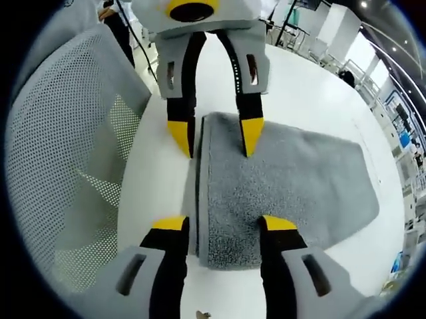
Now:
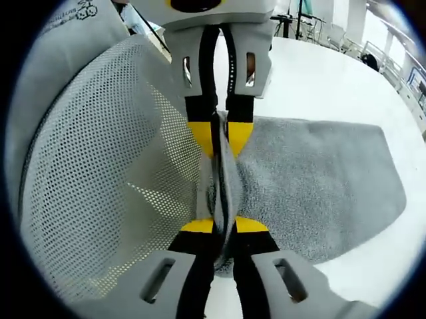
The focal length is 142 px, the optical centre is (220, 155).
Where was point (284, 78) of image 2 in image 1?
hidden
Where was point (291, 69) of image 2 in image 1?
hidden
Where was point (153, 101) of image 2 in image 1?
[100, 90]
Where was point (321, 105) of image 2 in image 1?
[273, 106]
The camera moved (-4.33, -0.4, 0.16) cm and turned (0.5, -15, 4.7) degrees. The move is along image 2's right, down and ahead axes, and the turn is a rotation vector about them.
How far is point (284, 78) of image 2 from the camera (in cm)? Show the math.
Same point in image 1: hidden, so can't triangulate
Depth by eye ~ 24.7 cm
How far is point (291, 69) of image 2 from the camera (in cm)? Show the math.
Same point in image 1: hidden, so can't triangulate
Depth by eye ~ 26.8 cm
